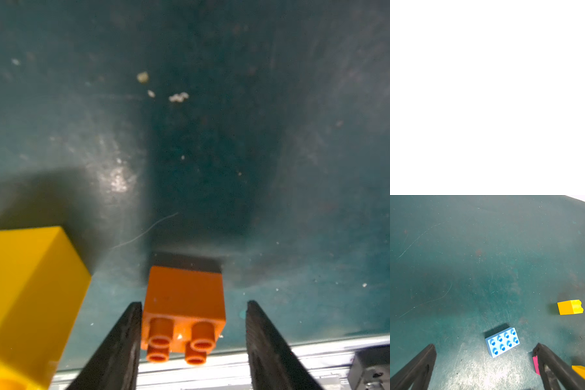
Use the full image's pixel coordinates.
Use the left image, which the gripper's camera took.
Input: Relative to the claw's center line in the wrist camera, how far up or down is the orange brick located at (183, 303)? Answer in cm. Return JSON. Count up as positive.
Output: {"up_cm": 1.7}
